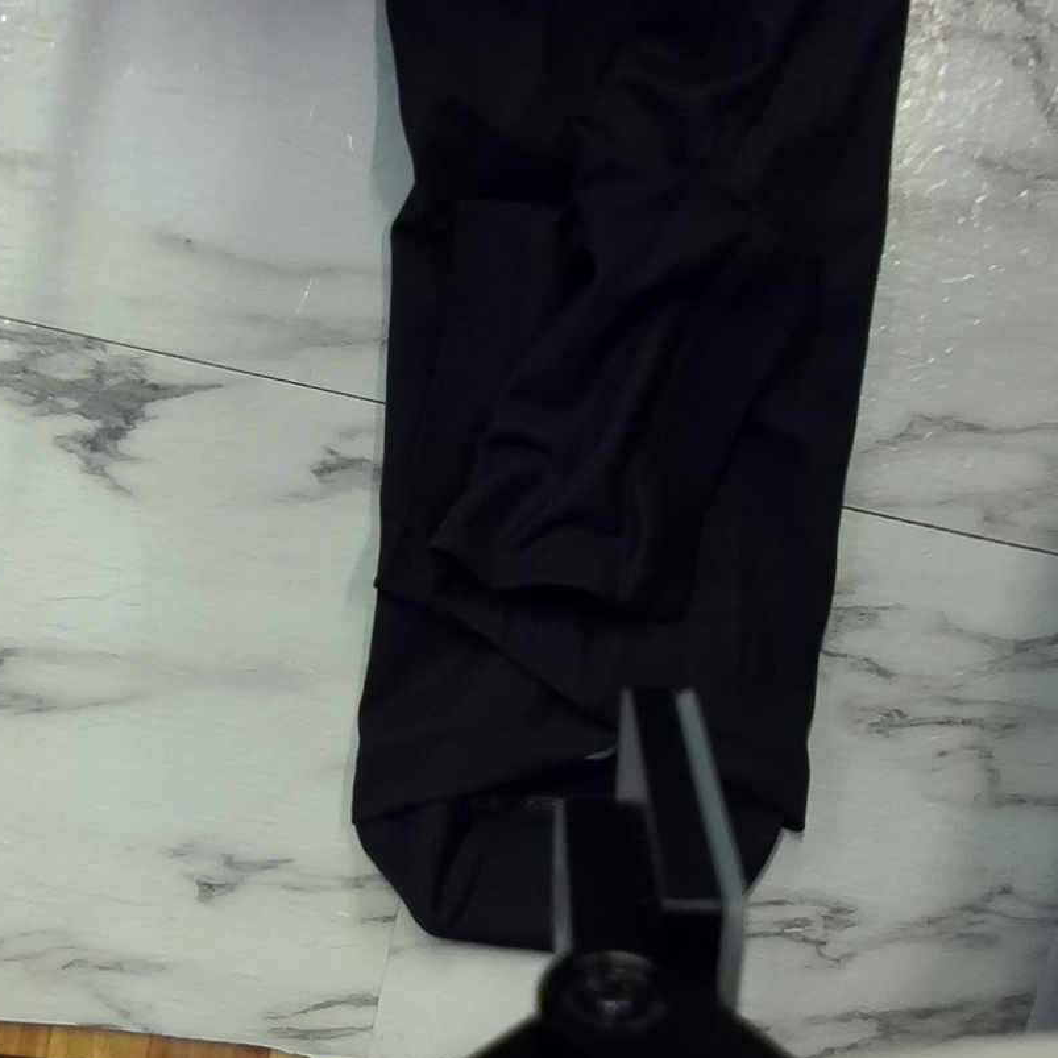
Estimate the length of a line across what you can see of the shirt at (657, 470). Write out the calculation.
True size ≈ 19.0 cm
Edges: (383, 459), (845, 479)
Size in the image = √((845 − 383)² + (479 − 459)²) = 462 px
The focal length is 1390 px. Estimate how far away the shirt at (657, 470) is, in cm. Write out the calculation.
Depth = focal length × true size ÷ size in the image = 1390 × 19.0 ÷ 462 = 57.2 cm
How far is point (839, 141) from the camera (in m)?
0.53
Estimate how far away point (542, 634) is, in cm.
53.2
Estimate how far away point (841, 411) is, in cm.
56.3
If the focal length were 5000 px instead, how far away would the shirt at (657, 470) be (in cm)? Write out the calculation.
Depth = focal length × true size ÷ size in the image = 5000 × 19.0 ÷ 462 = 205.6 cm
